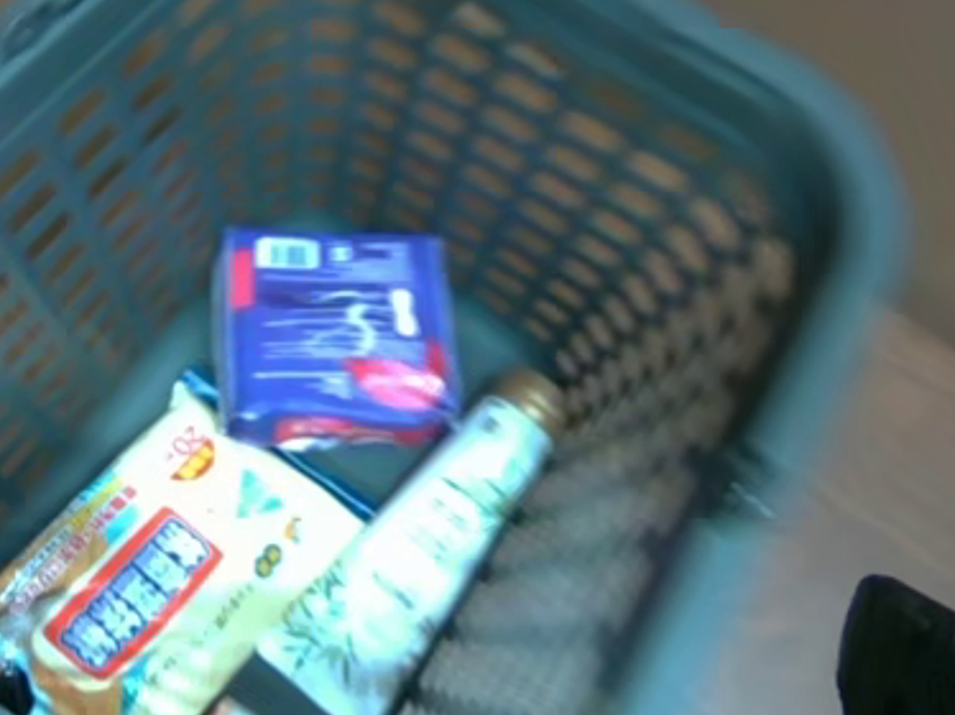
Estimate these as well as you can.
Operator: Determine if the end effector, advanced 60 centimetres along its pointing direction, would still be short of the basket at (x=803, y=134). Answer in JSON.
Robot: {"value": false}
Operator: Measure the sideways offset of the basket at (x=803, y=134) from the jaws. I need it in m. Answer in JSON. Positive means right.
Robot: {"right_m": 0.154}
